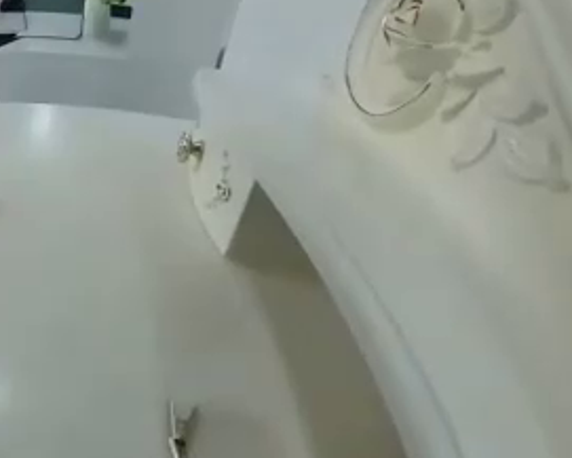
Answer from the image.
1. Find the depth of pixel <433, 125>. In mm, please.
About 217mm from the camera.
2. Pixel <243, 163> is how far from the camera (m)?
About 0.196m.
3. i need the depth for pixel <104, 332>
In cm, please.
I'd say 13.0cm.
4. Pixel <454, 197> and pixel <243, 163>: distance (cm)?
Straight line: 12.7cm.
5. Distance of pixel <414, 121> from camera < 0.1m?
No.
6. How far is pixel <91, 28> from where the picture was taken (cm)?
Maybe 96.4cm.
